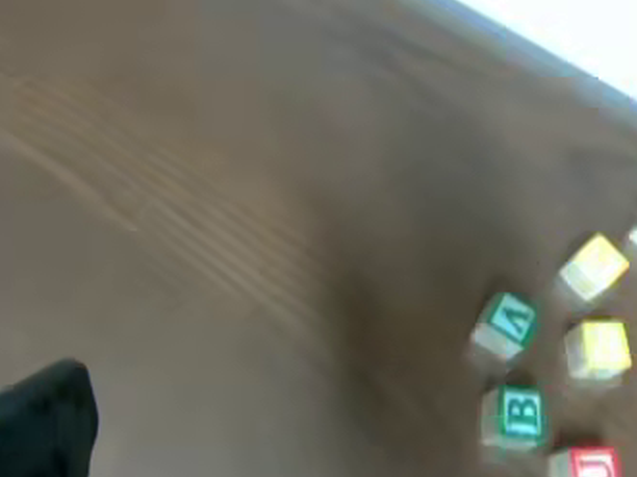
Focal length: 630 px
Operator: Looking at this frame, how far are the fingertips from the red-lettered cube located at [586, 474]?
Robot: about 32.3 cm
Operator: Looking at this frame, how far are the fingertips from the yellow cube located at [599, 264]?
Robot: about 37.5 cm
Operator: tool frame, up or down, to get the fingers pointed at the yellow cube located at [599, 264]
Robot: down
